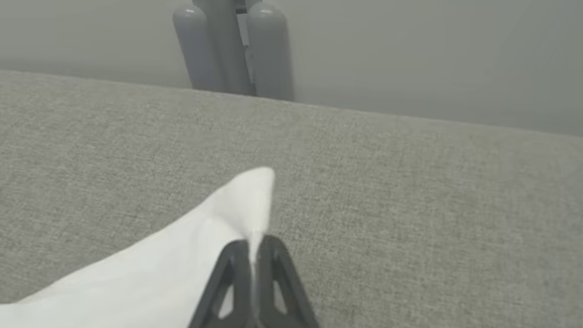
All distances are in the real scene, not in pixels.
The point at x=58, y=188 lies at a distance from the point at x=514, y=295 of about 160 mm.
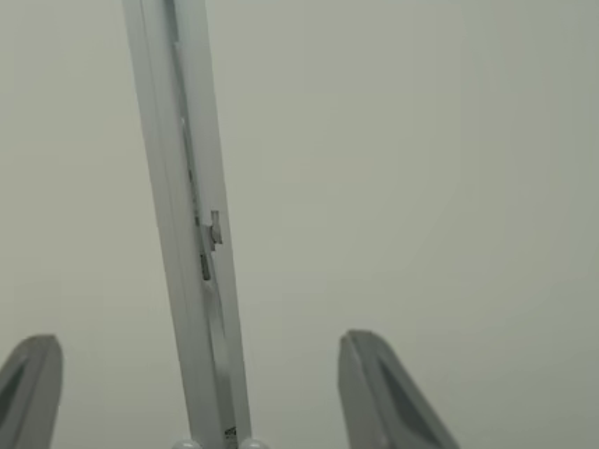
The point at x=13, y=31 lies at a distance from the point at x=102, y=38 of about 96 mm.
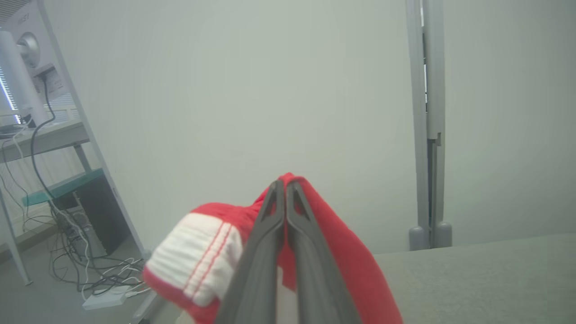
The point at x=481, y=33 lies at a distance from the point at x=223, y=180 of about 734 mm.
